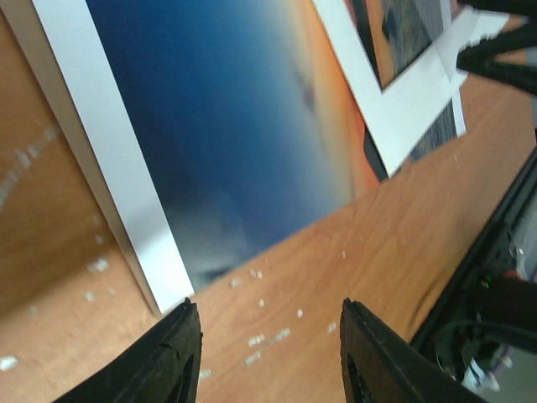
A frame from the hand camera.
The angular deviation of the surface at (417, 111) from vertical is 89 deg.
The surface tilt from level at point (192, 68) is 2 deg.
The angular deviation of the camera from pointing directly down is 37 deg.
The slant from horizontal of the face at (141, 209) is 1 deg.
